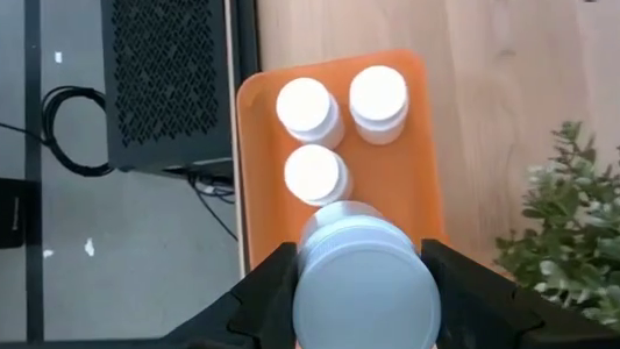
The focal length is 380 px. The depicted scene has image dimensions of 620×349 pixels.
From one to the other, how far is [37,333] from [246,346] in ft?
5.33

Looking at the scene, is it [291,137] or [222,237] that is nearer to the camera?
[291,137]

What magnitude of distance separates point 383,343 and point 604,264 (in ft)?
0.33

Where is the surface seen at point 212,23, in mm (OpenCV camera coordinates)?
(-167, -258, 658)

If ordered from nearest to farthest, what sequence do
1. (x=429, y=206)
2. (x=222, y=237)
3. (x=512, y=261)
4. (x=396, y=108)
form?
1. (x=512, y=261)
2. (x=396, y=108)
3. (x=429, y=206)
4. (x=222, y=237)

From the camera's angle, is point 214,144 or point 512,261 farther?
point 214,144

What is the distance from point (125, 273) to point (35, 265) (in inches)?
14.10

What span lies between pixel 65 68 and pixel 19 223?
1.864ft

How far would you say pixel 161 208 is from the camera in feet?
4.05

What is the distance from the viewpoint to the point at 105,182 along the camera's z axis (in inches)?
50.98

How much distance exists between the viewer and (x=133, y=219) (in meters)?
1.25

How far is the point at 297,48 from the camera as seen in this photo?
328 mm

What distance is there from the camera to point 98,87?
4.391 ft

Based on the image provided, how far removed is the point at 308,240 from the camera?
0.330 ft

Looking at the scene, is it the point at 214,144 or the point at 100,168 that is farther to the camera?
the point at 100,168

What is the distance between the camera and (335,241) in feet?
0.29

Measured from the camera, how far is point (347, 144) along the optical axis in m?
0.31

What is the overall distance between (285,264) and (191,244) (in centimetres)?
118.4

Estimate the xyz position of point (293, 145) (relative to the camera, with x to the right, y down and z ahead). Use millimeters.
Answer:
(-13, -23, 313)

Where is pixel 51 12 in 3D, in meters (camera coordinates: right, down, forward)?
(-0.945, -0.594, 1.417)

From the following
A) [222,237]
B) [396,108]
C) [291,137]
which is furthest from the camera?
[222,237]

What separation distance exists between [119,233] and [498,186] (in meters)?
1.26

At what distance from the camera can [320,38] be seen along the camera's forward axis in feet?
1.06
